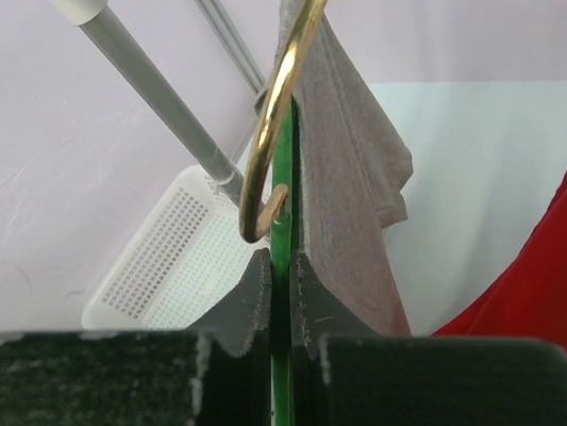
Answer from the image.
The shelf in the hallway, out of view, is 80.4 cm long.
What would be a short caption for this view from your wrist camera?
Green hanger with a gold hook

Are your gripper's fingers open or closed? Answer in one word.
Closed

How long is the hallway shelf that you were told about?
The hallway shelf is 80.4 cm long.

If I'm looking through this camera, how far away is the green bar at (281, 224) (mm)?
134 mm

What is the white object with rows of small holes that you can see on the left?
It looks like a white plastic basket.

